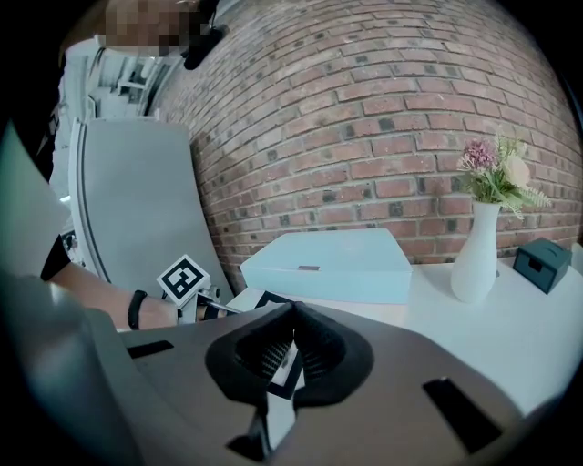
What's the z-distance of pixel (322, 157) from the camera (mm)? Number only. 386
How far is pixel (386, 163) from where the picture was taken (mm)? Number only. 315
What depth would a depth sensor at the camera report for pixel (395, 190) (mm)? Number only. 327
